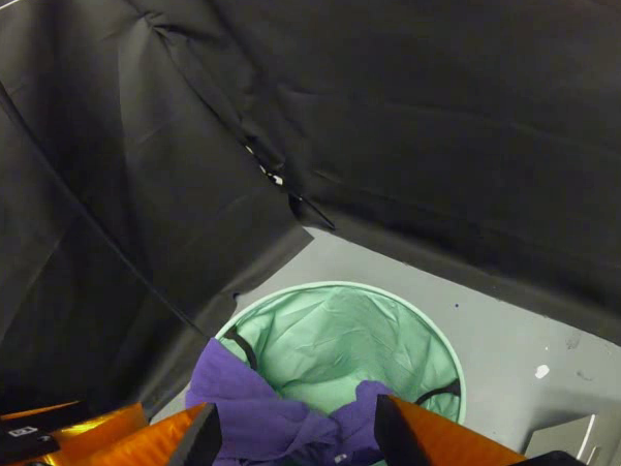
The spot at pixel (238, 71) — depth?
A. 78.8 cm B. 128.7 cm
A. 78.8 cm
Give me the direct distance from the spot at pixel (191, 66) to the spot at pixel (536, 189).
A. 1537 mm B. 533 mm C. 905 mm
C. 905 mm
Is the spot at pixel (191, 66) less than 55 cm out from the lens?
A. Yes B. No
B. No
